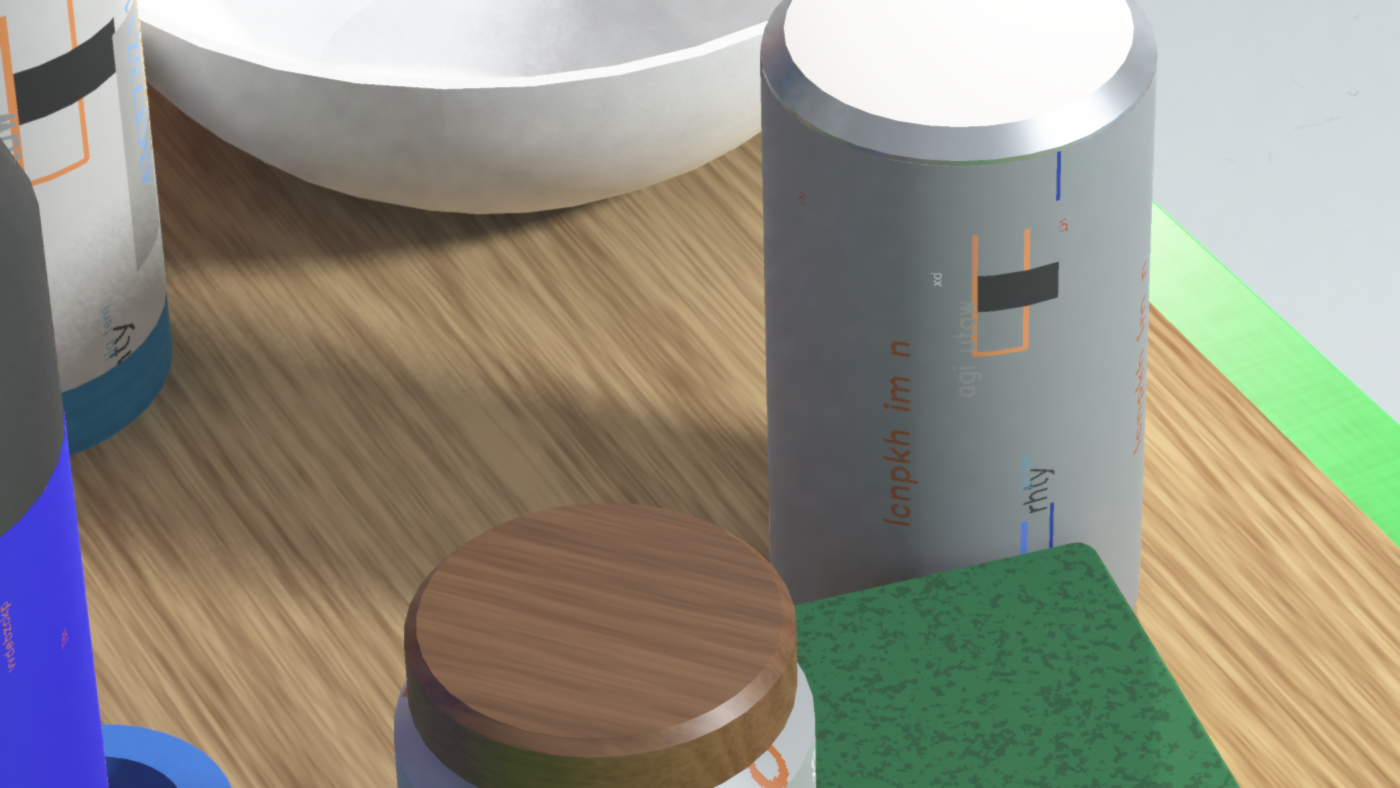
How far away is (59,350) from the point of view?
1007mm

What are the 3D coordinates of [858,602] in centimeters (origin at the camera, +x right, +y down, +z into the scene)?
(2.7, 3.5, 92.6)

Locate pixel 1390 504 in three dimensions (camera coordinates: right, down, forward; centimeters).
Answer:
(12.7, 2.0, 100.3)

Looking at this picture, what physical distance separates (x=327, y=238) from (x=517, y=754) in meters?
0.289

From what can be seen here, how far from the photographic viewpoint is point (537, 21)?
3.697ft

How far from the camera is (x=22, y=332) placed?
755mm

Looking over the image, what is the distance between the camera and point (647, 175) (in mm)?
1045

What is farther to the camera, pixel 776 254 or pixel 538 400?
pixel 538 400

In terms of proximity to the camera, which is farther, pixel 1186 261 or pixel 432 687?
pixel 1186 261

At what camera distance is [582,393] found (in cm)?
103.3

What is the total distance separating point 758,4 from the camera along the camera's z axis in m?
1.121

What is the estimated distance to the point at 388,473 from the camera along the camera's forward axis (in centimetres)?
101.5

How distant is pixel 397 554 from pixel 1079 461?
0.450 ft

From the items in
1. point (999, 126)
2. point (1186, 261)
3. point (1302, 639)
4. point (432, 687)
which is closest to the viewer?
point (432, 687)

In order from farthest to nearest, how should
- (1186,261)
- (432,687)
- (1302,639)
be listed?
(1186,261)
(1302,639)
(432,687)

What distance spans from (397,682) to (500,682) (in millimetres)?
159

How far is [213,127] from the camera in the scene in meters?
1.049

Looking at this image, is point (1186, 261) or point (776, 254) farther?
point (1186, 261)

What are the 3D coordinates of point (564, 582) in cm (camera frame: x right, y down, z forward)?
(-2.1, 2.9, 82.8)

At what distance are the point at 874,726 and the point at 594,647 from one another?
97mm

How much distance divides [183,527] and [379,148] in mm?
81

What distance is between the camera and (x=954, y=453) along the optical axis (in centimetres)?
92.2

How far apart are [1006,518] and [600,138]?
13.3 centimetres
